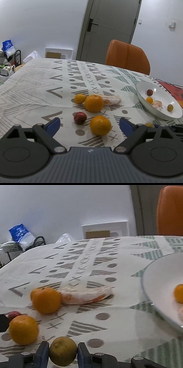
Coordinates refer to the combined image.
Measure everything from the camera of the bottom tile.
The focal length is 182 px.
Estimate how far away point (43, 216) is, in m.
1.781
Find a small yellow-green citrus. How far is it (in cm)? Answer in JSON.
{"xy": [63, 351], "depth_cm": 12.1}
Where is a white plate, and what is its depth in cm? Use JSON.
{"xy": [168, 268], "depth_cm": 24.1}
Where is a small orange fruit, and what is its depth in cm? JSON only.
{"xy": [182, 293], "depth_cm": 19.4}
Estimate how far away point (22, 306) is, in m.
0.304
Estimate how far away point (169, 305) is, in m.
0.203
